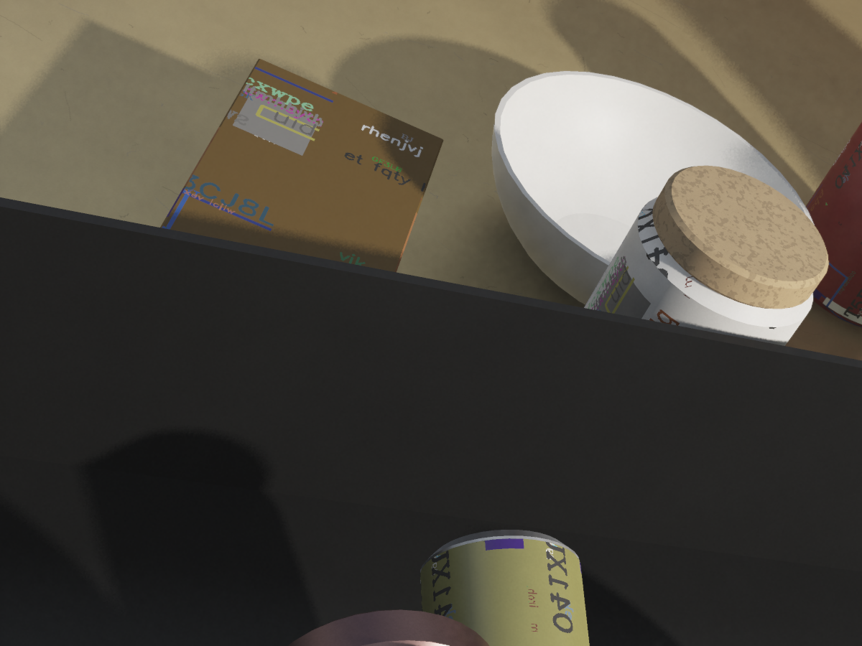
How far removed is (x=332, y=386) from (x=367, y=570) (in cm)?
7.7

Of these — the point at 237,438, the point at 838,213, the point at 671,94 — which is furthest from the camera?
the point at 671,94

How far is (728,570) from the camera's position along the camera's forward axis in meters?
0.69

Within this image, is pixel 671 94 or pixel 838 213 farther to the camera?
pixel 671 94

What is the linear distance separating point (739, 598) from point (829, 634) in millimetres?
43

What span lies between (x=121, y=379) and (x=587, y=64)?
0.49 meters

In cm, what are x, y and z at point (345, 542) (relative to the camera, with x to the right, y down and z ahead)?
(-3.3, 8.5, 62.2)

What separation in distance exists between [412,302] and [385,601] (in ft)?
0.40

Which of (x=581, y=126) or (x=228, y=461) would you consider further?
(x=581, y=126)

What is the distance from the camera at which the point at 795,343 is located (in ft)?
2.76

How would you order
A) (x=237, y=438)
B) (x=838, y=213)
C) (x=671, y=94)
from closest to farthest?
(x=237, y=438), (x=838, y=213), (x=671, y=94)

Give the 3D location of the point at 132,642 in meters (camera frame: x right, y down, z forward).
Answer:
(-0.103, 0.110, 0.553)

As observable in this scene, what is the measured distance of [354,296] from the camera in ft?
1.84

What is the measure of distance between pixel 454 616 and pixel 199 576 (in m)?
0.12

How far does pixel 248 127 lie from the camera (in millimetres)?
698

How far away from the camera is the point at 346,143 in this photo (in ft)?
2.35

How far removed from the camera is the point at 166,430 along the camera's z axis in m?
0.59

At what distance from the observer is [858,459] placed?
2.182 feet

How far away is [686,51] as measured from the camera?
3.414ft

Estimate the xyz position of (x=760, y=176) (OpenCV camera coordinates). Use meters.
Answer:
(0.175, -0.078, 0.852)

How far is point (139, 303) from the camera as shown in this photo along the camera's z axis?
0.55m

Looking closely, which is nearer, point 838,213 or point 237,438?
point 237,438

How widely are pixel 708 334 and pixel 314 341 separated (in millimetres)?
149
